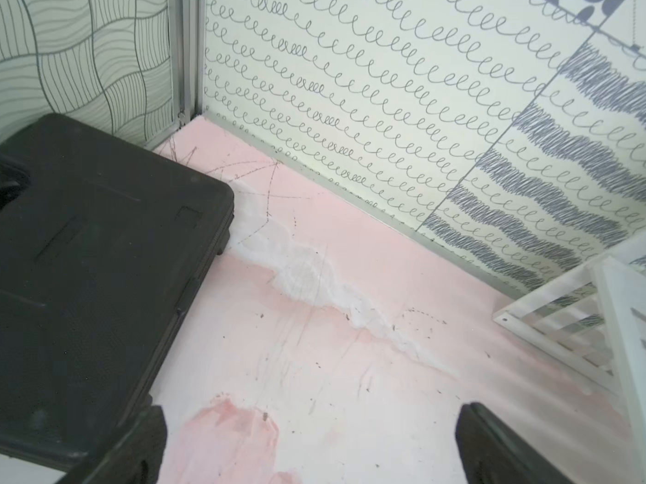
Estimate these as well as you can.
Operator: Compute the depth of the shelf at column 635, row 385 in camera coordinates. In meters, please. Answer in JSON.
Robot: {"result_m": 0.223}
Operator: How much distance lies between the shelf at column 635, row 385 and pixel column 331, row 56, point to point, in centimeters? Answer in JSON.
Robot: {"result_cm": 39.0}
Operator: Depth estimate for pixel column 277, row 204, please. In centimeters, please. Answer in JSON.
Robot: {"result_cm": 39.7}
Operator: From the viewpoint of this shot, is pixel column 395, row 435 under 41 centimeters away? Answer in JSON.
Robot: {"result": true}
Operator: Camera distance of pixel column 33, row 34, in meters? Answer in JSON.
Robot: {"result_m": 0.243}
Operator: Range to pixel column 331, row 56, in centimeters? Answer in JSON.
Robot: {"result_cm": 36.6}
